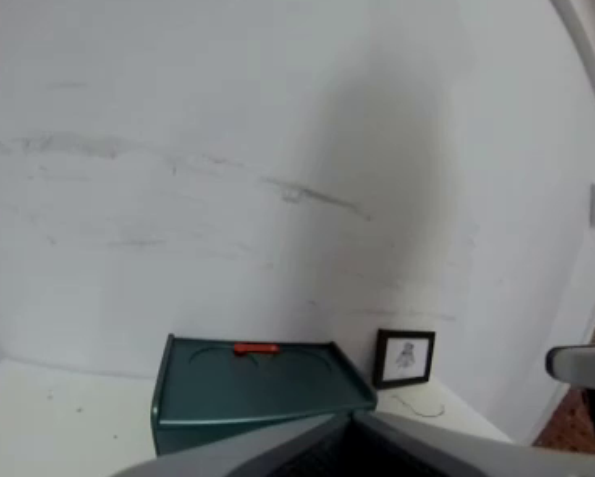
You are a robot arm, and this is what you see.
Estimate the distance that separates point (x=240, y=295) and point (x=144, y=309). Give it in inches.

approximately 4.7 in

Next: point (x=419, y=173) or point (x=144, y=309), which is closer to the camera?

point (x=144, y=309)

What is the direct line distance between point (x=438, y=469) and point (x=178, y=274), in inches?

approximately 11.9 in

Between point (x=207, y=223) and point (x=438, y=469), which is at greater depth?

point (x=207, y=223)

depth from camera for point (x=240, y=295)
Give it in inches.

approximately 12.1 in

Checking: how far is point (x=178, y=274) from my camera right now, in inches?

approximately 11.1 in

Is the camera more than 70 in away from point (x=526, y=398)?

nope

